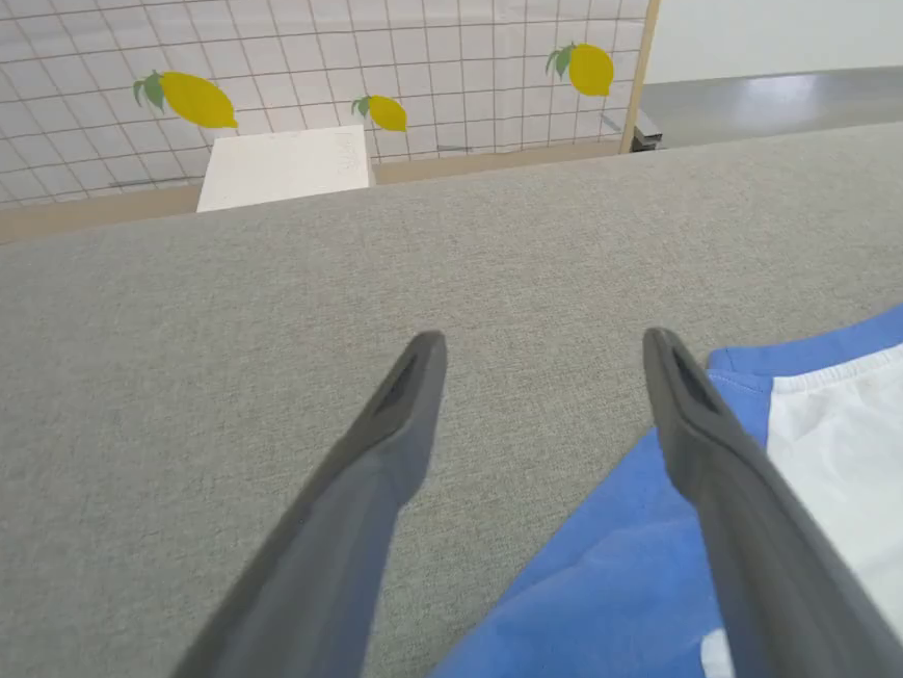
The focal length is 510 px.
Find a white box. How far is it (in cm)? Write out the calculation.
Pixel: (287, 166)
Edge pixels: (205, 176), (367, 152)
Span in the image = √((367 - 205)² + (176 - 152)²) = 164 px
Physical span ≈ 22.4 cm
Depth = focal length · physical span / span in the image = 510 · 22.4 / 164 = 69.7 cm
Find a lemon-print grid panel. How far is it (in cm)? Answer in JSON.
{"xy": [281, 36], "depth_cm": 67.2}
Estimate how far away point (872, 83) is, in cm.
126.5
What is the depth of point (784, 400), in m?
0.239
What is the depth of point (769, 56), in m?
1.106
